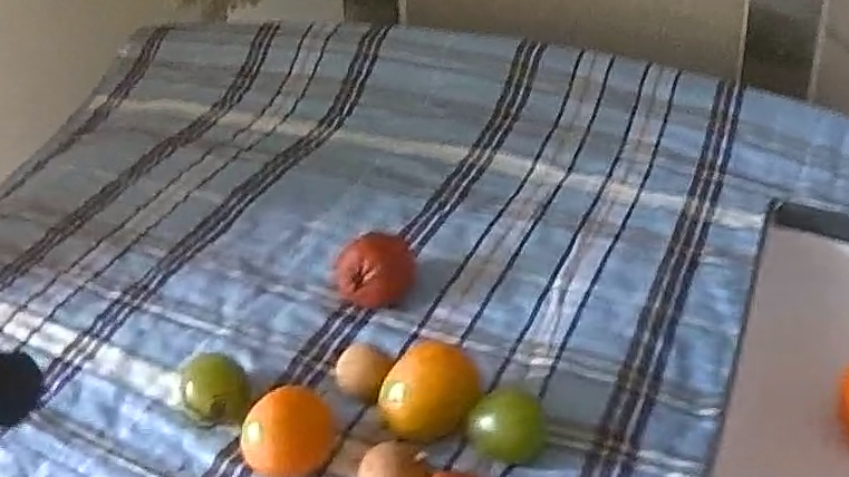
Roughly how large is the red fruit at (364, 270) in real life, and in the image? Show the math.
Actual span ≈ 3.5 cm
Opposite edges: (334, 270), (414, 270)
Apparent span = 414 − 334 = 80 px
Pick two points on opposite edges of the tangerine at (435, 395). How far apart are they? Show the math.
Actual span ≈ 3.1 cm
Opposite edges: (392, 368), (466, 415)
Apparent span = √((466 − 392)² + (415 − 368)²) = 88 px
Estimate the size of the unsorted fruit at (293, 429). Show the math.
Actual span ≈ 3.4 cm
Opposite edges: (254, 469), (323, 400)
Apparent span = √((323 − 254)² + (469 − 400)²) = 98 px
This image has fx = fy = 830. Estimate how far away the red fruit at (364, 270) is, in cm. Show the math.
Depth = focal length × actual span ÷ apparent span = 830 × 3.5 ÷ 80 = 36.3 cm
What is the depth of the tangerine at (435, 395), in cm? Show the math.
Depth = focal length × actual span ÷ apparent span = 830 × 3.1 ÷ 88 = 29.2 cm
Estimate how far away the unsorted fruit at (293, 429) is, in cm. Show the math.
Depth = focal length × actual span ÷ apparent span = 830 × 3.4 ÷ 98 = 28.8 cm
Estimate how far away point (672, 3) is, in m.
0.56
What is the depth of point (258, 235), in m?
0.41
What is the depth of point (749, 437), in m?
0.28
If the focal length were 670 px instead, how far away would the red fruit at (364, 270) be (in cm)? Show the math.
Depth = focal length × actual span ÷ apparent span = 670 × 3.5 ÷ 80 = 29.3 cm
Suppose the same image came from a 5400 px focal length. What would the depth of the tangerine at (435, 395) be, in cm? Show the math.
Depth = focal length × actual span ÷ apparent span = 5400 × 3.1 ÷ 88 = 190.2 cm
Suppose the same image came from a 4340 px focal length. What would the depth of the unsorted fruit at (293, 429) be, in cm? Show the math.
Depth = focal length × actual span ÷ apparent span = 4340 × 3.4 ÷ 98 = 150.6 cm
